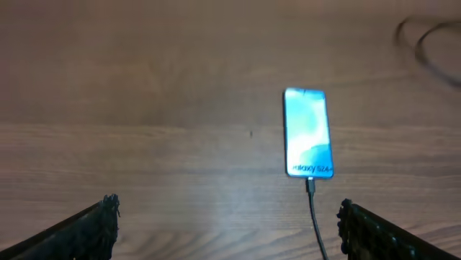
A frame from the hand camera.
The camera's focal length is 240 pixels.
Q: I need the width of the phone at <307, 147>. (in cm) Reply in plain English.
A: A gripper closing on the phone at <307, 147> needs an opening of about 7.6 centimeters.
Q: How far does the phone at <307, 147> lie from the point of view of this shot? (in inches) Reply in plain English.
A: Relative to the camera, the phone at <307, 147> sits at a depth of 15.0 inches.
